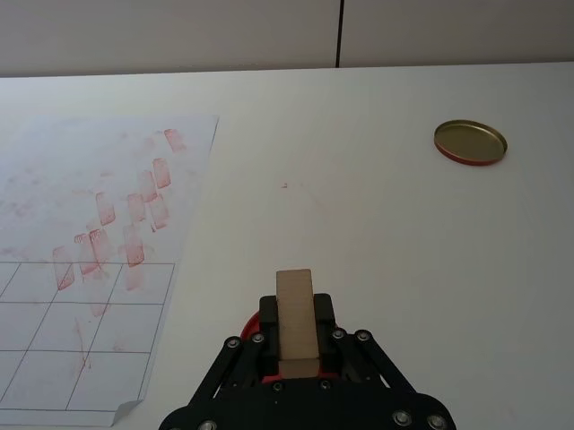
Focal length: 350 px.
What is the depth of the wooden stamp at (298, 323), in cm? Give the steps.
Real size ≈ 1.7 cm
Edge pixels: (278, 324), (316, 323)
Size in the image = √((316 − 278)² + (324 − 323)²) = 38 px
Distance = focal length × real size / size in the image = 350 × 1.7 / 38 = 15.7 cm
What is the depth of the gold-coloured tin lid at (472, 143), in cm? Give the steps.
Real size ≈ 6.5 cm
Edge pixels: (434, 135), (506, 150)
Size in the image = √((506 − 434)² + (150 − 135)²) = 74 px
Distance = focal length × real size / size in the image = 350 × 6.5 / 74 = 30.7 cm
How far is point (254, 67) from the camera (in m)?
0.44
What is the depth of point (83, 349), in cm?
22.7
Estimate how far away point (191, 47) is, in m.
0.42
